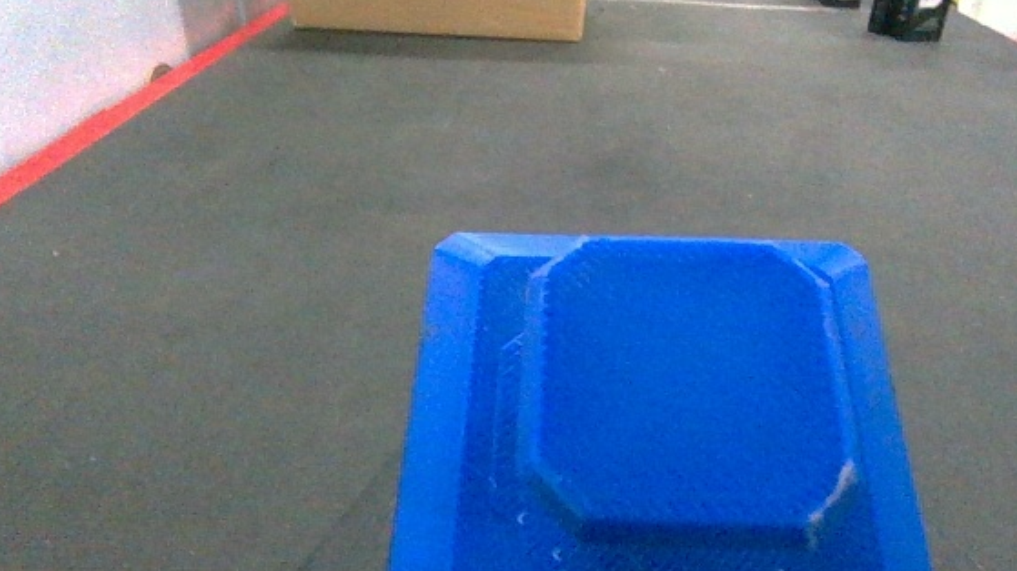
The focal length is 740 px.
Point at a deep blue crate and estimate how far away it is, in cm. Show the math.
Pixel: (650, 411)
Opposite edges: (404, 461), (906, 461)
Span in the image = 906 − 404 = 502 px
Real span ≈ 4.5 cm
Depth = focal length × real span ÷ span in the image = 740 × 4.5 ÷ 502 = 6.6 cm
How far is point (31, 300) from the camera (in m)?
0.506
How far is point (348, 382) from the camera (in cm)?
44.4
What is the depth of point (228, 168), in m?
0.707
